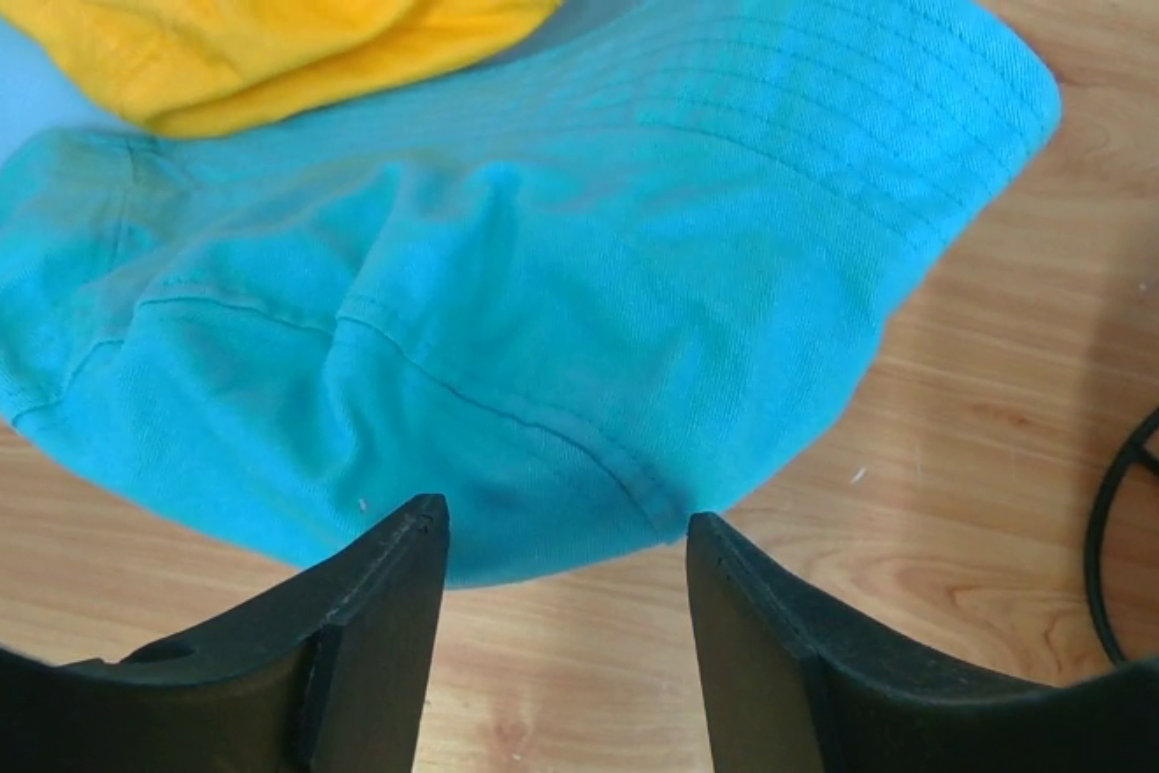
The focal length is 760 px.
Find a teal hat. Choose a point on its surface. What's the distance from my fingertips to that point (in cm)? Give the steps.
Where the fingertips would meet: pixel (566, 523), depth ~ 14.9 cm
Teal hat: pixel (517, 288), depth ~ 16.0 cm
Ahead = object depth - fingertip depth = 16.0 - 14.9 = 1.1 cm
Right of the fingertips ~ -1.0 cm
Down from the fingertips ~ -4.8 cm
Distance = sqrt(ahead**2 + right**2 + down**2) = sqrt(1.1**2 + (-1.0)**2 + (-4.8)**2) = 5.0 cm
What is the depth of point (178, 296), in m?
0.15
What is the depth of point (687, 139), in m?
0.17
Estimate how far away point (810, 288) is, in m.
0.16
